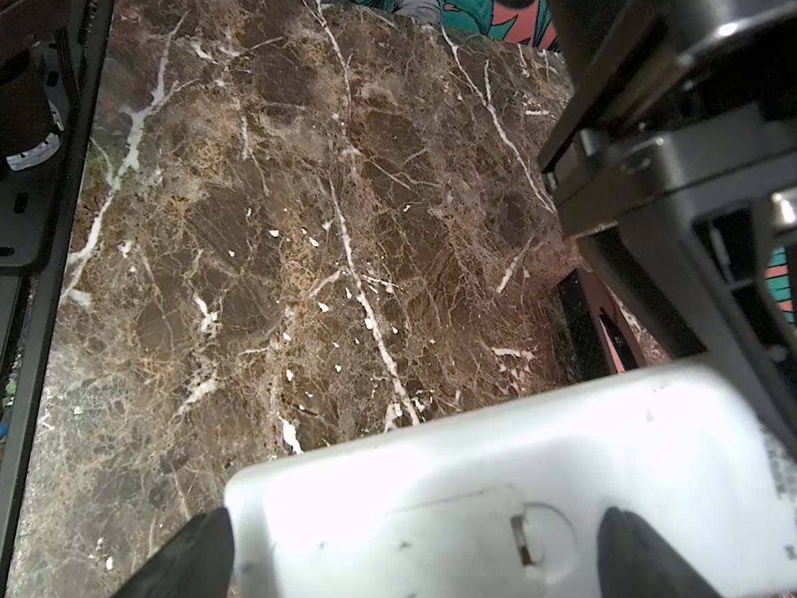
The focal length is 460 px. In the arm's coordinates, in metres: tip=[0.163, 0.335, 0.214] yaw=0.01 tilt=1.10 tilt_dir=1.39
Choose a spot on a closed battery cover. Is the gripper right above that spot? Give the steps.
Closed battery cover: pixel (461, 553)
Where the gripper would land: (390, 545)
Error right in the image ≈ 0.015 m
Error up in the image ≈ -0.002 m
Image right, in the arm's axes = (cos(yaw), sin(yaw)) = (cos(0.01), sin(0.01)) = (1.000, 0.010)
Image up, in the arm's axes = (-sin(yaw), cos(yaw)) = (-0.010, 1.000)
Move = error right · image right + error up · image up = 0.015 · (1.000, 0.010) + (-0.002) · (-0.010, 1.000) = (0.015, -0.002) m
Goal = tip + move = (0.163, 0.335) + (0.015, -0.002) = (0.178, 0.333) m
Distance to move = √(0.015² + (-0.002)²) = 0.015 m
Lined up (within 0.02 m)? 0.015 < 0.02, so yes
